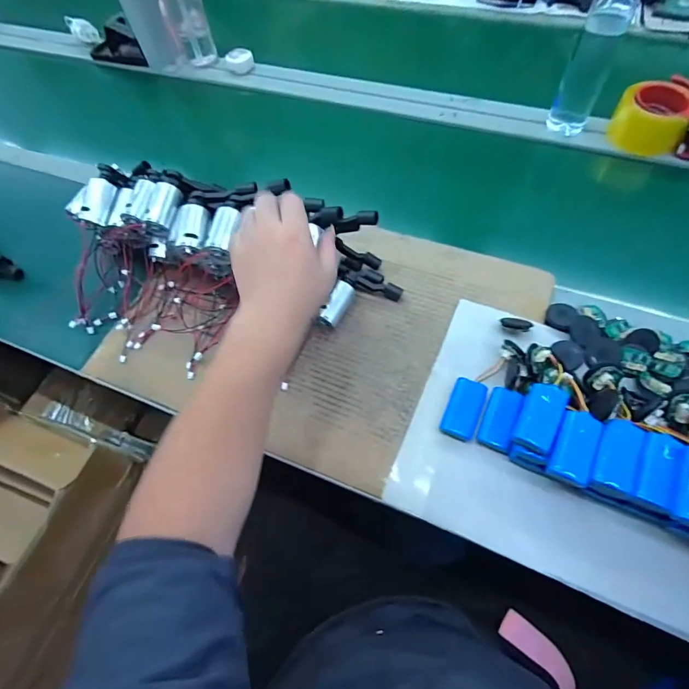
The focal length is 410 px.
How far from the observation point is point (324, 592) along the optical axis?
55.1 centimetres

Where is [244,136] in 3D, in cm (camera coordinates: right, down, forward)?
(-21.2, -44.1, 86.7)

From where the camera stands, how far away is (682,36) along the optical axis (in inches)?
31.92

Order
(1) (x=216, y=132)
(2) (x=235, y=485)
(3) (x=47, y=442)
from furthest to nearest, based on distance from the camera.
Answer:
1. (1) (x=216, y=132)
2. (3) (x=47, y=442)
3. (2) (x=235, y=485)

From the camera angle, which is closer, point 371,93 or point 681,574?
point 681,574

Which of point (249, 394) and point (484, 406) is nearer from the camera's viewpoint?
point (249, 394)

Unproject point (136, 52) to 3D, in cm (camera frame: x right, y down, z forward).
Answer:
(-45.9, -64.7, 90.2)

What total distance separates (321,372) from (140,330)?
0.262m

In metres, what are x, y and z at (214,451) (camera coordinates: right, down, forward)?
(-0.108, 0.089, 0.338)

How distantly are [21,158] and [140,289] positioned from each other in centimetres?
51.1

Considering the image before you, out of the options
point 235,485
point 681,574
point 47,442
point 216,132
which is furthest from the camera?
point 216,132

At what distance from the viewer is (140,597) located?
0.816 ft

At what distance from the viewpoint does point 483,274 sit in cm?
56.0

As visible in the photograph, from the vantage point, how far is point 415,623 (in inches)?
18.05

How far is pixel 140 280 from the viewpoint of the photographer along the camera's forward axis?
579 millimetres

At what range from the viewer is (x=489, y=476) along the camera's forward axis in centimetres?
44.0

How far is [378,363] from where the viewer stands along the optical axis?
1.677 ft

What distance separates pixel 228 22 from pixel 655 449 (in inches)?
62.57

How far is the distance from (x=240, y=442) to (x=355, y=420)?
0.163 m

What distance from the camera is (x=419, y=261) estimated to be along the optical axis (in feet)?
1.890

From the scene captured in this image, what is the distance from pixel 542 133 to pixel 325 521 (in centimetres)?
72.9

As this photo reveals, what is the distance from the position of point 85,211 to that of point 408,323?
1.473 ft

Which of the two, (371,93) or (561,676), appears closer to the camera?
(561,676)
